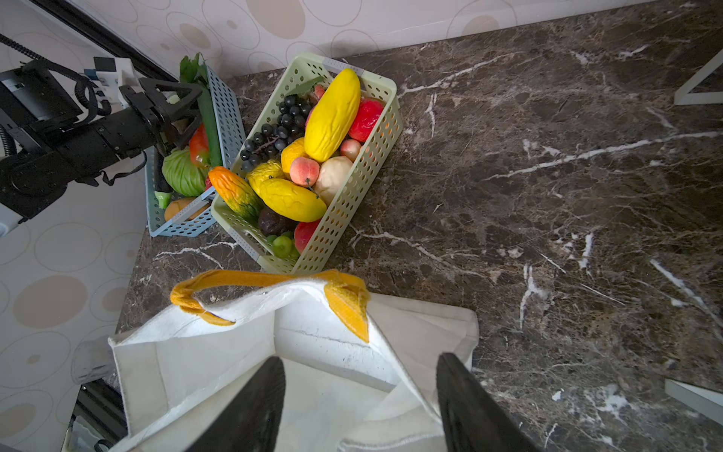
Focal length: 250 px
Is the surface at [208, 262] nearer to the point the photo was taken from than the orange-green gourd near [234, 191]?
no

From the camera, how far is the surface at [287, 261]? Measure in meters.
0.392 m

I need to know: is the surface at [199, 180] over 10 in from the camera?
yes

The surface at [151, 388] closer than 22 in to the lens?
yes

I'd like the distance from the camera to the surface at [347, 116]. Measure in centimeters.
35.5 cm

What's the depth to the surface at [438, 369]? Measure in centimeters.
9.2 cm

